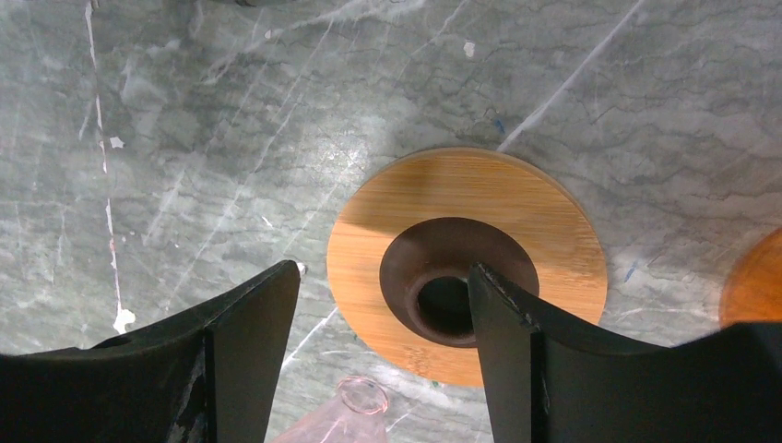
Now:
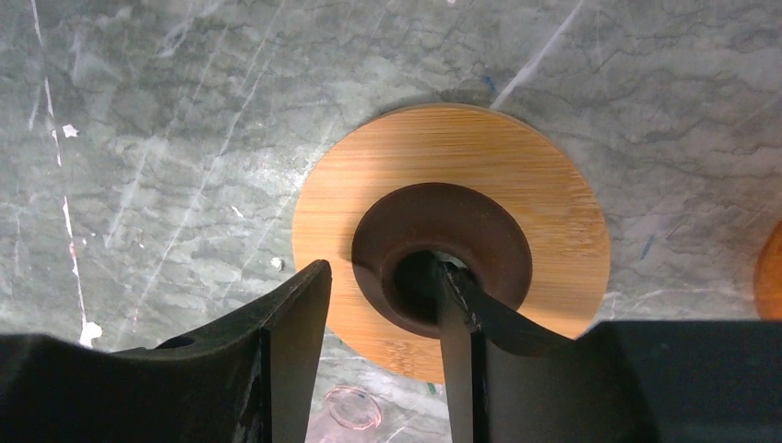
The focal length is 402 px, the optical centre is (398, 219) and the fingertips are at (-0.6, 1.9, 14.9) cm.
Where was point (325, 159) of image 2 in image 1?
[358, 190]
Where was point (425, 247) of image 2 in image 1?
[448, 273]
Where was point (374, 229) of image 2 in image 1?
[402, 253]
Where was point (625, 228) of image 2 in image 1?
[612, 255]
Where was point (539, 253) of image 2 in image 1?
[545, 281]
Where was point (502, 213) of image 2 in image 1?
[514, 245]
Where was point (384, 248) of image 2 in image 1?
[410, 270]
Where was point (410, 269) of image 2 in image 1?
[434, 289]
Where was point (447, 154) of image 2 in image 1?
[469, 195]
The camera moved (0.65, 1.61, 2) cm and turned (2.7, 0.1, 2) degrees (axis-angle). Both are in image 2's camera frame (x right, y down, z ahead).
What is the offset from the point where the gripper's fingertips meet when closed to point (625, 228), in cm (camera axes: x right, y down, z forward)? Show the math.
Match in image 1: (612, 255)
Lens distortion: small
Without the rotation = (612, 255) rotated by (-2.7, -0.1, -2) degrees = (614, 267)
Parallax in y = 267 - 228 = 39 px
Pixels from centre = 267 - 219 = 48 px
Depth = (focal length × move down - pixels from centre × move ahead) / parallax = (402 × 1.61 - 48 × 2) / 39 = (647.22 - 96) / 39 = 551.22 / 39 = 14.1 cm
Right of the camera = (x - centre x) × depth / focal length = (625 - 398) × 14.1 / 402 = 8.0 cm
Down from the camera = (y - centre y) × depth / focal length = (228 - 219) × 14.1 / 402 = 0.3 cm
Offset = (right, down, depth) - fingertips = (8.0, 0.3, 14.1) - (-0.6, 1.9, 14.9) = (8.6, -1.6, -0.8) cm
Between the fingers? no
